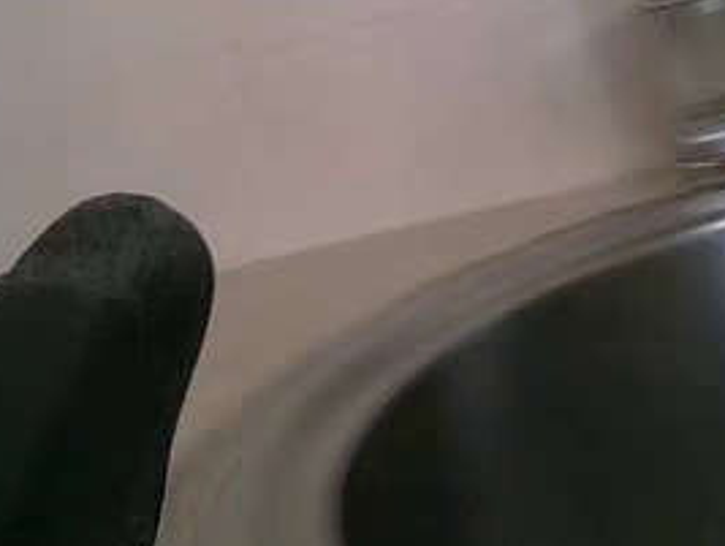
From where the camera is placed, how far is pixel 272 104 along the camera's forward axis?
59.1 centimetres

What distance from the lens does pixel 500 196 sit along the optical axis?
57.2cm

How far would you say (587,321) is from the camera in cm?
42.3

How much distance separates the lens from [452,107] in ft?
1.863

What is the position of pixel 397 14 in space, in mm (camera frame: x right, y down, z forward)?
(19, -134, 563)

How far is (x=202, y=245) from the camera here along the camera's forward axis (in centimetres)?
10.7

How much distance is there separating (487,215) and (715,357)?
156 mm

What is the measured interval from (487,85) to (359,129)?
7.2cm

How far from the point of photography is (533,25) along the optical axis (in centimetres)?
54.7

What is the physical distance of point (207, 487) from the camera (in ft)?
0.993

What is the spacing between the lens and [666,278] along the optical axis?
43.5 centimetres

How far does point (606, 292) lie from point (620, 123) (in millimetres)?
148

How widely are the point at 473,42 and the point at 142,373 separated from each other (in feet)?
1.605

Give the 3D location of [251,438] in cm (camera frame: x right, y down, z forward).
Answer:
(-3.2, 4.7, 33.4)

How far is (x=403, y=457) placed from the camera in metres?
0.350

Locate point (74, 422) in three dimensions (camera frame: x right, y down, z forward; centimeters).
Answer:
(-1.8, 0.9, 7.2)
